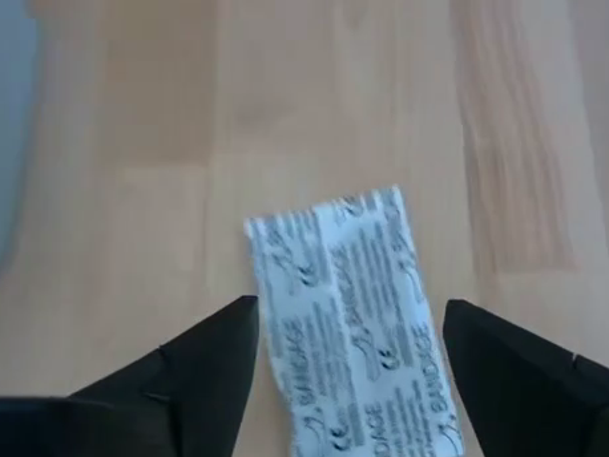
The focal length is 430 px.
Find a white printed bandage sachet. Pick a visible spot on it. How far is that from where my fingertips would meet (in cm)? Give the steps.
Where the fingertips would meet: pixel (350, 316), depth ≈ 11.0 cm
White printed bandage sachet: pixel (358, 368), depth ≈ 14.4 cm
Ahead = object depth - fingertip depth = 14.4 - 11.0 = 3.4 cm
Right of the fingertips ≈ 0.6 cm
Down from the fingertips ≈ 2.4 cm
Total distance = sqrt(ahead^2 + right^2 + down^2) = sqrt(3.4^2 + 0.6^2 + 2.4^2) = 4.2 cm
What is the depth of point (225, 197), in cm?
15.9
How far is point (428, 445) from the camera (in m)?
0.138
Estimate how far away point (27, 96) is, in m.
0.165
